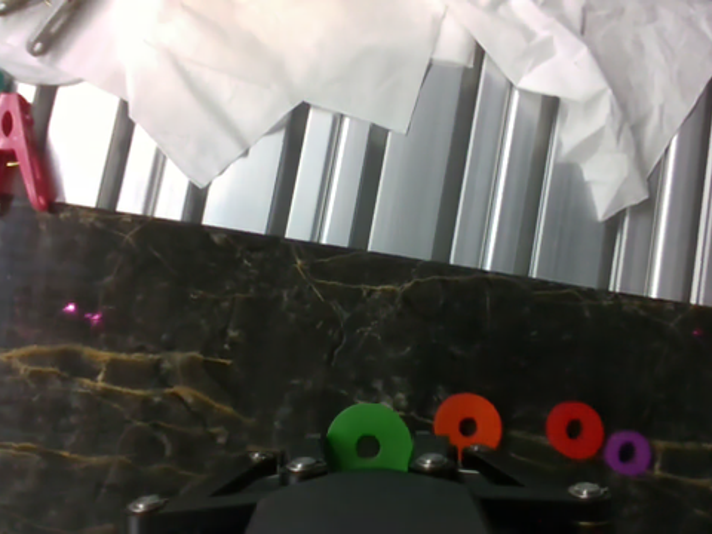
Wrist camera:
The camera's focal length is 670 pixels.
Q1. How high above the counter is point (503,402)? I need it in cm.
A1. ~0.0 cm

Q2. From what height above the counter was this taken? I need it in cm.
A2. ~31.5 cm

